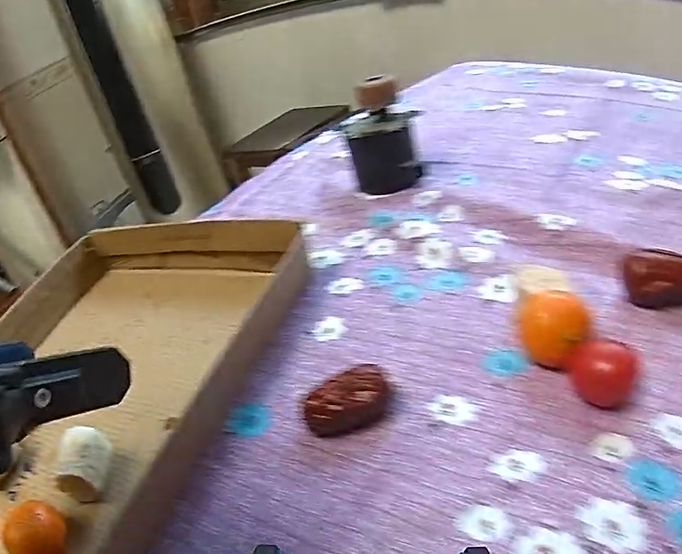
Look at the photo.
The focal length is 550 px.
how much farther the point at 605,207 is than the point at 177,487 (centimeters) ... 13
camera-nearest of the point at 518,431 and the point at 343,113 ... point at 518,431
relative depth the point at 12,237 wrt the point at 649,487 (centimeters) ... 169
estimated depth of the point at 185,532 (centimeters) ... 22
measured distance the point at 518,431 to the point at 12,237 (centimeters) ... 214
Distance (the point at 185,532, the point at 177,487) (centimeters) ... 2
the point at 343,113–the point at 605,207 distance (centimeters) ... 143
